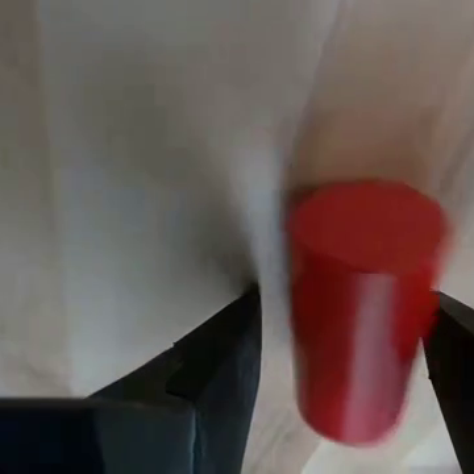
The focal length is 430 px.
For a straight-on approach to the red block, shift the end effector 2 mm right and 17 mm up.
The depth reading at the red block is 79 mm.
